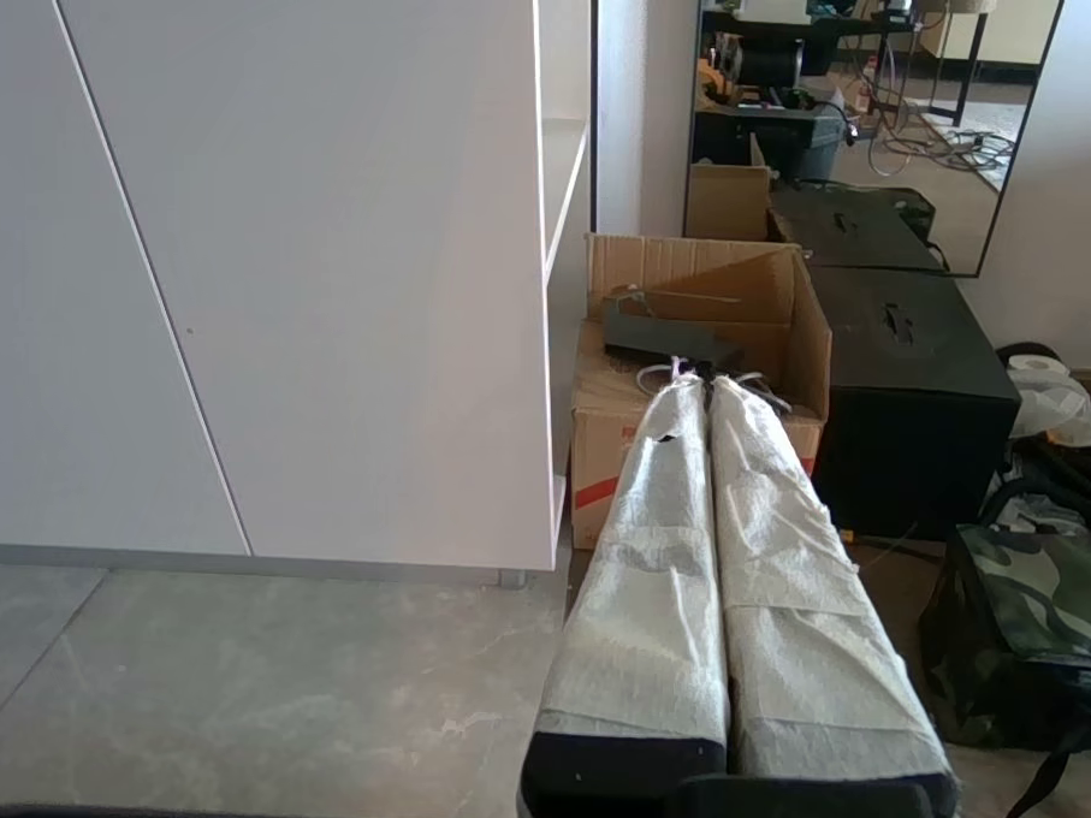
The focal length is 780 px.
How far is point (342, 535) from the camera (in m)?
0.875
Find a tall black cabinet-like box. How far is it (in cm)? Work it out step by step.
Location: (925, 398)
Endpoints: (830, 403), (1018, 402)
Size in pixels = sqrt((1018 - 830)^2 + (403 - 402)^2) = 188 px
Actual size: about 23.3 cm
Distance = focal length * actual size / size in pixels = 780 * 23.3 / 188 = 96.7 cm
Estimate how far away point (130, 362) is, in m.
0.737
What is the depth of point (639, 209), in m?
1.252
